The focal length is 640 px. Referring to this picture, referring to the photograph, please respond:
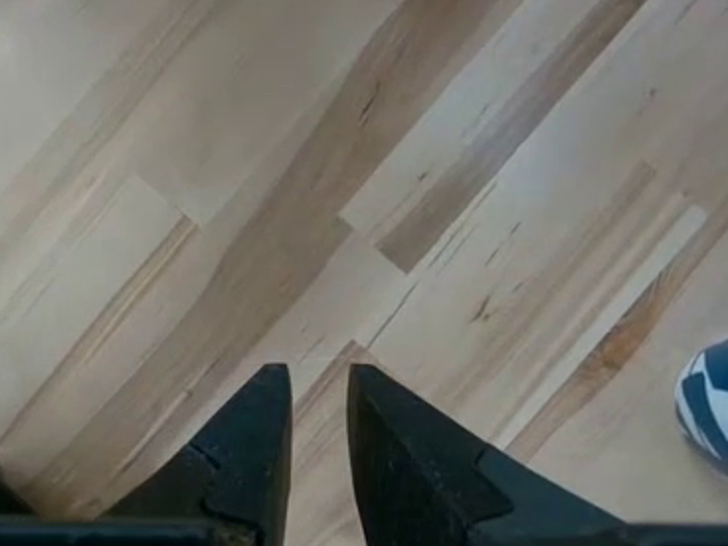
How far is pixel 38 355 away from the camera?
0.290 meters

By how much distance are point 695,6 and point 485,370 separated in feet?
0.648

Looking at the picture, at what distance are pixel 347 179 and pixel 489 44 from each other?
0.305ft

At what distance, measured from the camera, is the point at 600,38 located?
12.68 inches

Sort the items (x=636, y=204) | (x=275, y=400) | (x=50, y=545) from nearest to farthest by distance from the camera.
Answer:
1. (x=50, y=545)
2. (x=275, y=400)
3. (x=636, y=204)

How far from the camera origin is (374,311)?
12.09 inches

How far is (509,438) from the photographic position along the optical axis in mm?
311

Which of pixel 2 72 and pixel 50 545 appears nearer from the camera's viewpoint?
pixel 50 545

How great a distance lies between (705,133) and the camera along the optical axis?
0.325 meters

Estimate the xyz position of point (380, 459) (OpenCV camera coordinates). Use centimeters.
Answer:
(0.2, 2.5, 8.5)

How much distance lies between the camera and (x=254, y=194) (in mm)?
304

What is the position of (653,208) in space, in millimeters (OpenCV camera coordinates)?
(133, -30, 321)

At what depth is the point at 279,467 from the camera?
7.6 centimetres

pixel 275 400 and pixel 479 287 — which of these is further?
pixel 479 287

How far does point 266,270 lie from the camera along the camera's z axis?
11.92 inches

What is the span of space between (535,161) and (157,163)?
7.07 inches

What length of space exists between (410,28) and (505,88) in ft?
0.174

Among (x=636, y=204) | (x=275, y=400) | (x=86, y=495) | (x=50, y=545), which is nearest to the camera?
(x=50, y=545)

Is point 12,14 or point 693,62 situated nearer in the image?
point 12,14

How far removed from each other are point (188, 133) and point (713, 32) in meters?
0.252

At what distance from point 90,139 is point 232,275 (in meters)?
0.097

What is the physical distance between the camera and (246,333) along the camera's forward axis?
11.85 inches

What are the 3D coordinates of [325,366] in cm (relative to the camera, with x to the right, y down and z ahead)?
(-1.9, 4.5, 30.4)
